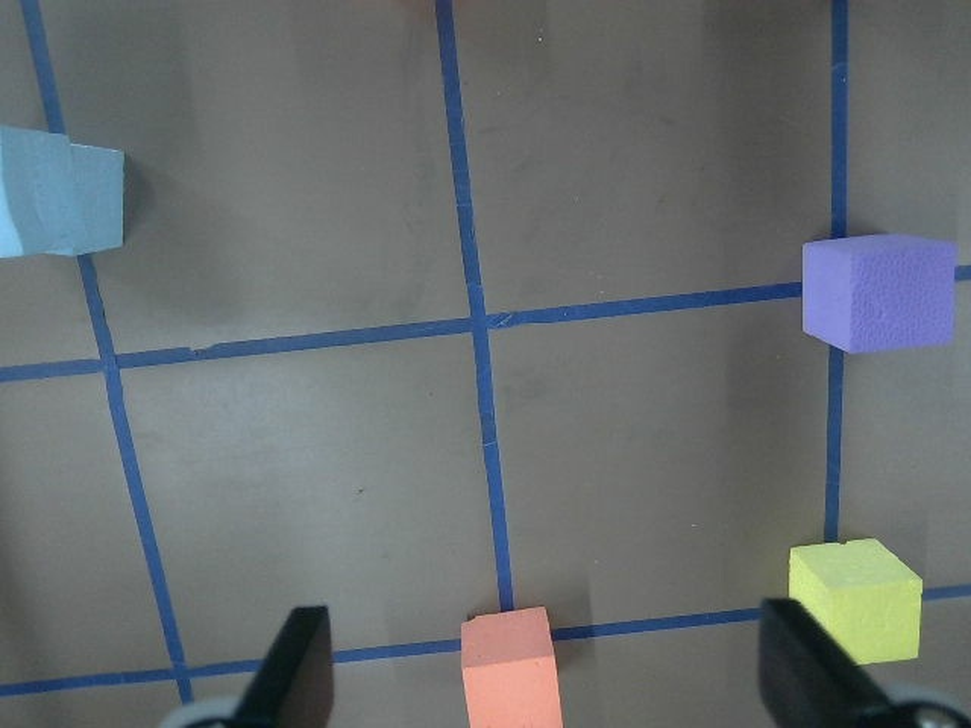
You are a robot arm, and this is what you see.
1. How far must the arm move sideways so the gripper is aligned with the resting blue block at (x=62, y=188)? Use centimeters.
Left 24.3 centimeters
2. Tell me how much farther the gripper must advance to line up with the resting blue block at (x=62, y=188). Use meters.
~0.231 meters
